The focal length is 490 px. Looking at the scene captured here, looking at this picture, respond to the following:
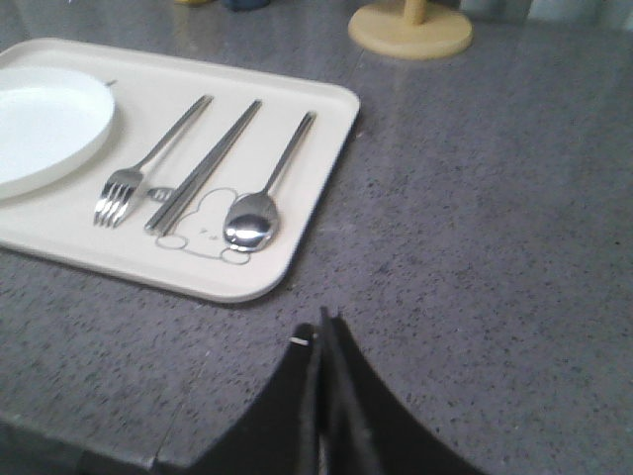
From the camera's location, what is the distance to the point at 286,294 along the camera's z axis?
11.96 inches

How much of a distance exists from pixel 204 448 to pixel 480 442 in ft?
0.437

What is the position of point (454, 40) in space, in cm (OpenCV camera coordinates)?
(16.2, -21.4, 56.4)

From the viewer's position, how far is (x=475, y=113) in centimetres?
46.9

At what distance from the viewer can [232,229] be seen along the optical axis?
0.335 m

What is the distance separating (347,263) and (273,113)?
19.7 cm

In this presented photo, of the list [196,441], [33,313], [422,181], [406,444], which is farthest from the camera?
[422,181]

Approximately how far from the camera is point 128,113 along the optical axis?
17.73 inches

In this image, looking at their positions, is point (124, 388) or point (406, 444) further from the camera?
point (124, 388)

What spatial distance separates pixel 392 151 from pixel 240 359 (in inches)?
9.03

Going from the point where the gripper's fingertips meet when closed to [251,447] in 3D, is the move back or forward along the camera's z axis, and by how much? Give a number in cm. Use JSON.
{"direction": "back", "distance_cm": 4.9}

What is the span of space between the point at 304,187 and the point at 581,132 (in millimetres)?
266

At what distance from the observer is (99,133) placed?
0.389 metres

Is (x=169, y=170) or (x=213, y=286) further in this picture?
(x=169, y=170)

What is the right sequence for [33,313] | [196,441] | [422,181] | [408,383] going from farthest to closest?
[422,181]
[33,313]
[408,383]
[196,441]

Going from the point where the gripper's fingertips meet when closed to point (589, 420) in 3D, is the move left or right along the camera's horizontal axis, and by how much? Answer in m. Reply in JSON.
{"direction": "right", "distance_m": 0.137}

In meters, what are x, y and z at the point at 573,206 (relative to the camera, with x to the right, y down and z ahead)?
(0.196, -0.015, 0.370)

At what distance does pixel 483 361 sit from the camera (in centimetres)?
27.1

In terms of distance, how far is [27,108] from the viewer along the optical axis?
448 millimetres

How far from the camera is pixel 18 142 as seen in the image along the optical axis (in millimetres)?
408

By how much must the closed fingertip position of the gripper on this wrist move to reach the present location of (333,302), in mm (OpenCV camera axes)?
(10, 15, 183)

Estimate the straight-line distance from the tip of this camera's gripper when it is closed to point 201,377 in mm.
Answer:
166

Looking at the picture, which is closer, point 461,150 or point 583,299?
point 583,299

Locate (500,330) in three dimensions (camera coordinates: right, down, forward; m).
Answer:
(0.110, 0.061, 0.287)

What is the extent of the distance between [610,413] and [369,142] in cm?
26.5

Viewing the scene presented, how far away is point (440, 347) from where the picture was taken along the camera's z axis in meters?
0.277

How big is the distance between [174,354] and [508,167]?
29.8 cm
